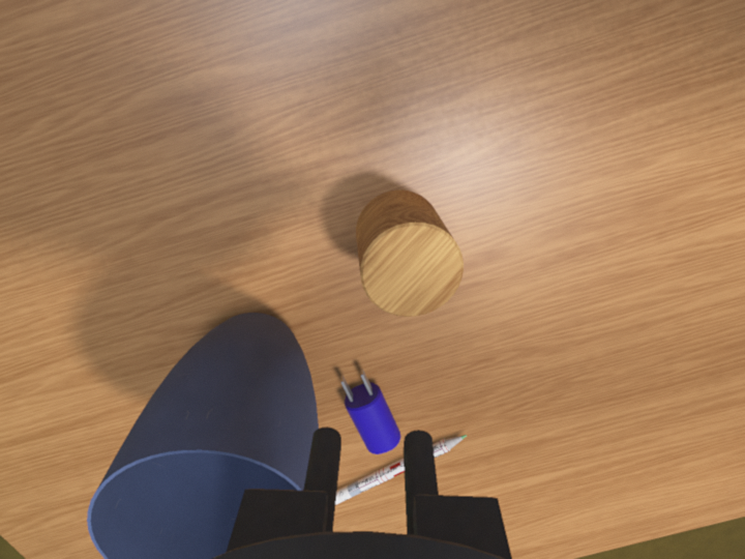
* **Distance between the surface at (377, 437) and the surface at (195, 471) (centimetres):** 11
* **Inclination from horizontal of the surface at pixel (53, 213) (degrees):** 0
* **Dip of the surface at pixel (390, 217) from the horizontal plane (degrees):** 90
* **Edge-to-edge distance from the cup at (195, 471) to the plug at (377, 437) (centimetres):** 2
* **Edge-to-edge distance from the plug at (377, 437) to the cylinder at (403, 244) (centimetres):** 6
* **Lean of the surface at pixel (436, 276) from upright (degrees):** 90
